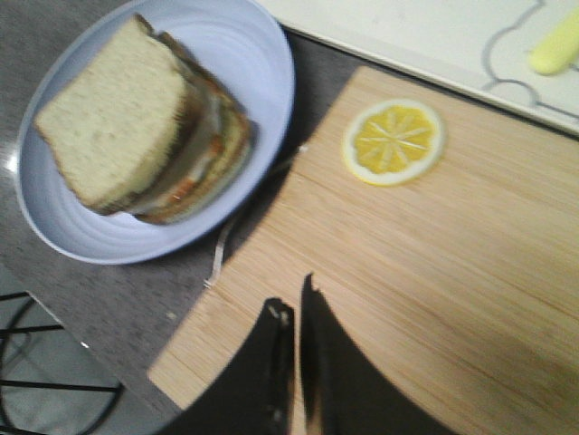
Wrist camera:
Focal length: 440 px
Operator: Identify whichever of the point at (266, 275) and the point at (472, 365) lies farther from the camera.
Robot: the point at (266, 275)
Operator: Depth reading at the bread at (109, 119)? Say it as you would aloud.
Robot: thirty centimetres
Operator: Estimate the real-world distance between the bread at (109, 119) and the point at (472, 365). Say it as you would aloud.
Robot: twenty-six centimetres
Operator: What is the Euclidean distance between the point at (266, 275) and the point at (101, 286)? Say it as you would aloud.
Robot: thirteen centimetres
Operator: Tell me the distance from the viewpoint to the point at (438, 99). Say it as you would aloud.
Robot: twenty-seven centimetres
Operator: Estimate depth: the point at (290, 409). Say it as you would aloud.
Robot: ten centimetres
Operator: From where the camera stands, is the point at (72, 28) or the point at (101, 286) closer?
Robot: the point at (101, 286)
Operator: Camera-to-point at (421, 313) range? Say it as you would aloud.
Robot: twenty-four centimetres
